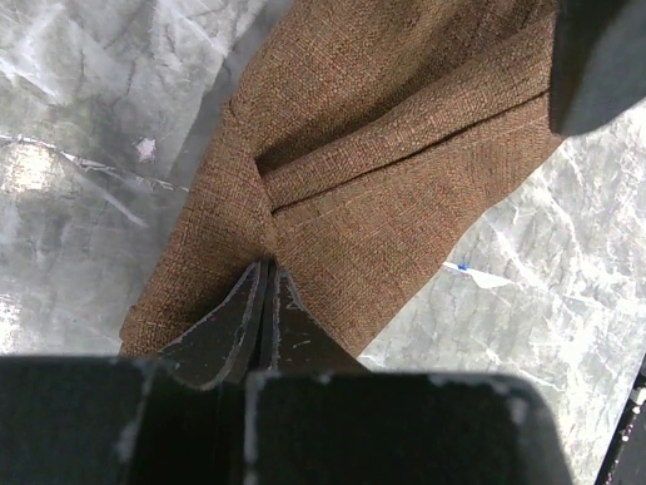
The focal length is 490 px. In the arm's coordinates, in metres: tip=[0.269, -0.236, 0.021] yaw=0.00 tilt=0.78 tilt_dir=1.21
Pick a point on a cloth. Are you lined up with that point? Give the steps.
Cloth: at (384, 115)
Going straight down, the gripper lands at: (259, 267)
Gap right in the picture ≈ 0.033 m
Gap up in the picture ≈ 0.049 m
Picture right, in the arm's axes = (cos(yaw), sin(yaw)) = (cos(0.00), sin(0.00)) = (1.000, 0.000)
Picture up, in the arm's axes = (-sin(yaw), cos(yaw)) = (0.000, 1.000)
Move = gap right × picture right + gap up × picture up = 0.033 × (1.000, 0.000) + 0.049 × (0.000, 1.000) = (0.033, 0.049) m
Target = tip + move = (0.269, -0.236) + (0.033, 0.049) = (0.302, -0.187) m
Distance to move = √(0.033² + 0.049²) = 0.059 m
Lined up (within 0.02 m)? 0.059 ≥ 0.02, so no
